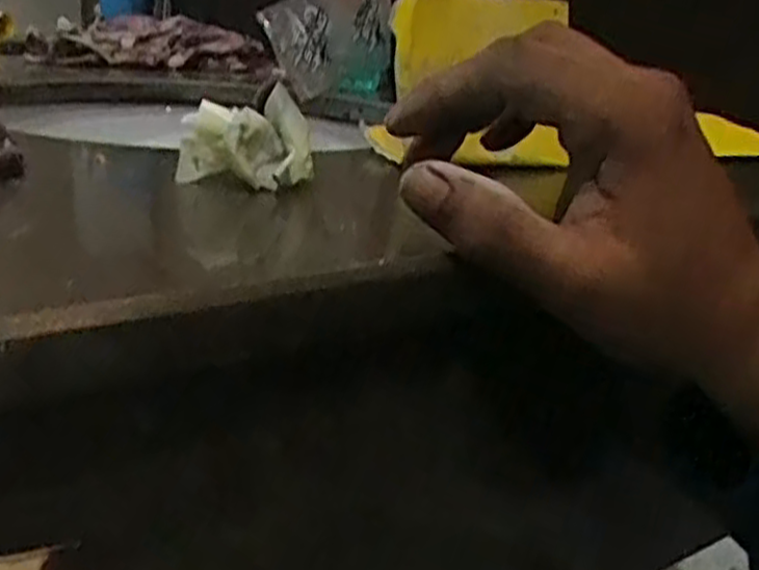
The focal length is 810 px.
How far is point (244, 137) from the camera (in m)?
0.303
